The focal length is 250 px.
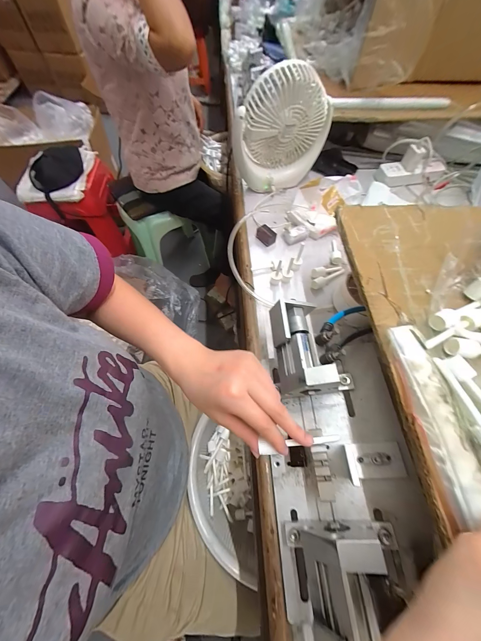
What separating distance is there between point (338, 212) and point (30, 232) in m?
0.364

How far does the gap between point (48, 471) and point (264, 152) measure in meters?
0.612

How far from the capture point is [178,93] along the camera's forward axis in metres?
0.676

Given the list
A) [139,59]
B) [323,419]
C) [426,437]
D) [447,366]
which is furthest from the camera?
[139,59]

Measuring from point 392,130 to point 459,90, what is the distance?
0.165m

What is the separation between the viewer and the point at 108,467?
0.667 feet

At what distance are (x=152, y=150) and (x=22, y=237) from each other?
0.719 m

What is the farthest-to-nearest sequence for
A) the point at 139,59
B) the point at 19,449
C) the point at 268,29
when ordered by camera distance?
1. the point at 268,29
2. the point at 139,59
3. the point at 19,449

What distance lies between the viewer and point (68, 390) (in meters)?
0.190

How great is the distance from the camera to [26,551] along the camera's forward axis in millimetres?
144

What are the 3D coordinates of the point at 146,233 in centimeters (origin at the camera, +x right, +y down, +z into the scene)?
(-37.8, -35.0, 99.0)

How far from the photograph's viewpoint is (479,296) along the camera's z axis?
27.9cm

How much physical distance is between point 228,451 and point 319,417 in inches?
11.17

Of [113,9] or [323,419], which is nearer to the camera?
[323,419]

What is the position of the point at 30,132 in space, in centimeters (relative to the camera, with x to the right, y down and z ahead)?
(-104.2, -93.6, 122.4)

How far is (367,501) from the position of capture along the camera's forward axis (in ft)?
0.894

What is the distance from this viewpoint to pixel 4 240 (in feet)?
0.600

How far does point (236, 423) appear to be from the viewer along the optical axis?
0.242 metres

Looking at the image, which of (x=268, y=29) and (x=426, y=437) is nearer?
(x=426, y=437)

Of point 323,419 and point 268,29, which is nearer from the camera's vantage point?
point 323,419

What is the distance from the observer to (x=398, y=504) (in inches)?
10.40

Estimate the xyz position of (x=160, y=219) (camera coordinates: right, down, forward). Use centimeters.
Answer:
(-31.1, -39.3, 96.1)

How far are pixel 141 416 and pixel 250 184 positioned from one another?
0.565 metres
